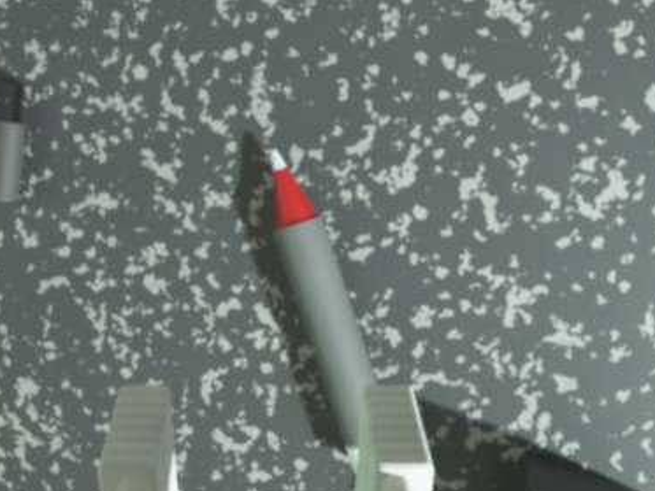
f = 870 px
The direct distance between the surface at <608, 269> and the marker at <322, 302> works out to 82 millimeters.
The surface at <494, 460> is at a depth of 265 millimeters.
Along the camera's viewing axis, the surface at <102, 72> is 272 millimeters out.
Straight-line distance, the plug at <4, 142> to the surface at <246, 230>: 81 millimeters.
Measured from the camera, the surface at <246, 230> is 270 millimeters away.
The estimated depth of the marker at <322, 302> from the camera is 253 millimeters.
